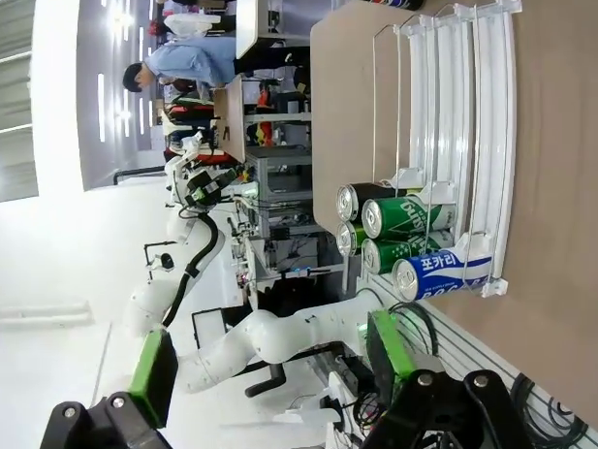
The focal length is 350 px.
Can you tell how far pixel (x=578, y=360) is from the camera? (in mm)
Somewhere near 289 mm.
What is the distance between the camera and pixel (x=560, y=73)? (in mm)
The depth is 285 mm.
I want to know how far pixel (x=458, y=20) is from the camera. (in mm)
402 mm or so.
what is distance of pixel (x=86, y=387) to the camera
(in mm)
About 2866 mm from the camera.
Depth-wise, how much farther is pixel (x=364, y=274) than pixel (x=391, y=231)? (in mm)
639 mm more distance.
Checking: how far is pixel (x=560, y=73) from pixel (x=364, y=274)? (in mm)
That's roughly 870 mm.
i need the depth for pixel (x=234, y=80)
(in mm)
2317 mm from the camera.
